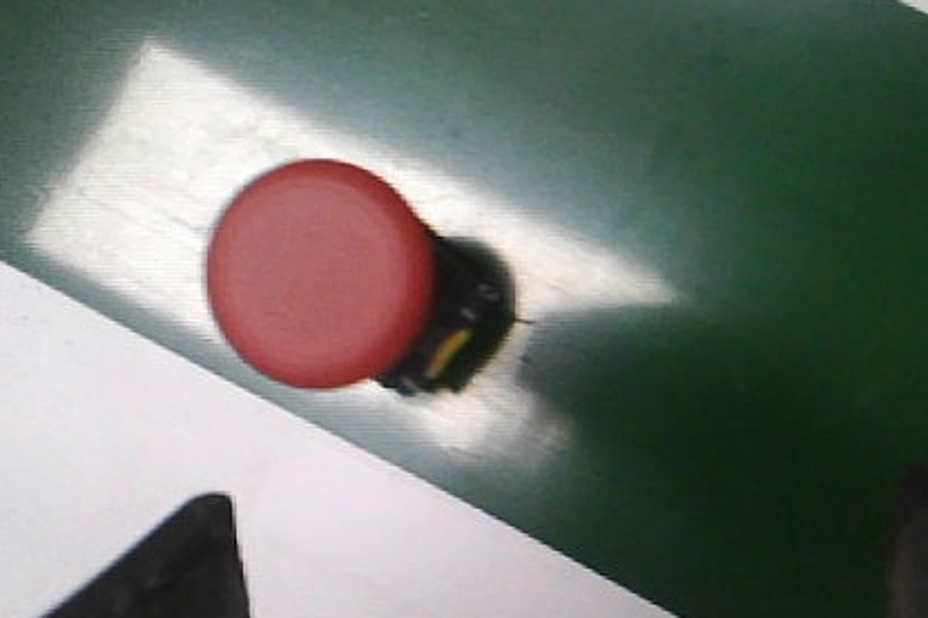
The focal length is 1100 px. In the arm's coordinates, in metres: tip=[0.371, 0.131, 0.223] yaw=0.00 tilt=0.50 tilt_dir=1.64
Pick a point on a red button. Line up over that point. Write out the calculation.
Red button: at (353, 273)
Spot straight below the gripper: (606, 489)
Error right in the picture ≈ -0.024 m
Error up in the picture ≈ 0.032 m
Picture right, in the arm's axes = (cos(yaw), sin(yaw)) = (cos(0.00), sin(0.00)) = (1.000, 0.000)
Picture up, in the arm's axes = (-sin(yaw), cos(yaw)) = (0.000, 1.000)
Move = error right * picture right + error up * picture up = -0.024 * (1.000, 0.000) + 0.032 * (0.000, 1.000) = (-0.024, 0.032) m
Target = tip + move = (0.371, 0.131) + (-0.024, 0.032) = (0.347, 0.163) m
Distance to move = sqrt((-0.024)^2 + 0.032^2) = 0.040 m
Lined up before the move (within 0.02 m)? 0.040 >= 0.02, so no
